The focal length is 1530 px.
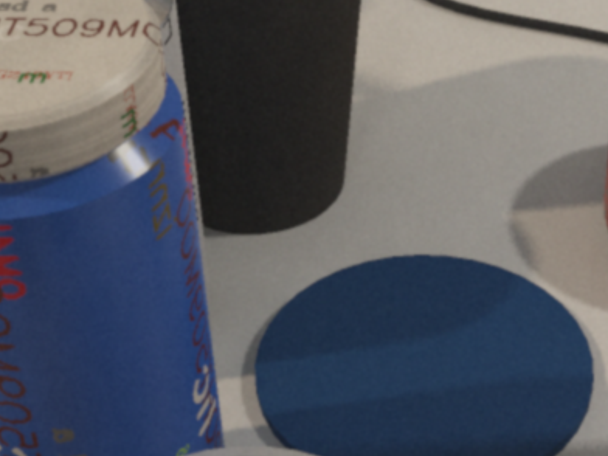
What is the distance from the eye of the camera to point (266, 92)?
1.461 feet

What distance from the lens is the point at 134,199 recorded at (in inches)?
11.67

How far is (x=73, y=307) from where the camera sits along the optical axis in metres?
0.302

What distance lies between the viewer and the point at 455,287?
1.491ft

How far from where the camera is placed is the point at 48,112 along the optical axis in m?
0.279

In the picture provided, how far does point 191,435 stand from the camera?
0.344 m

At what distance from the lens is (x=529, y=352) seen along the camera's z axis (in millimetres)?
431

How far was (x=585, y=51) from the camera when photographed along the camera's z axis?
1.836 feet
